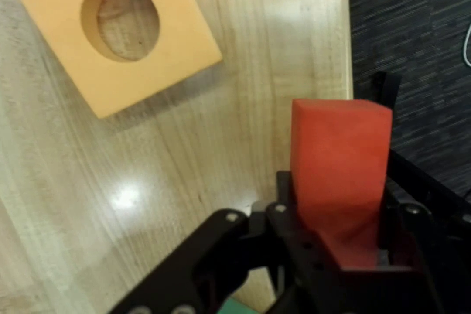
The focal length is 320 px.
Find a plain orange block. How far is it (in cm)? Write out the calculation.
Position in the image: (340, 127)
Opposite edges: (293, 181), (384, 185)
Apparent size = √((384 − 293)² + (185 − 181)²) = 91 px
Actual size ≈ 3.9 cm
Distance = focal length × actual size / apparent size = 320 × 3.9 / 91 = 13.7 cm
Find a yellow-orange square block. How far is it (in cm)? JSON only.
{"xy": [115, 82], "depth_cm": 16.8}
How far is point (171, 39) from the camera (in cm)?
16.4
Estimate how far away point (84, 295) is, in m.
0.236
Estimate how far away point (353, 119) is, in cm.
12.9
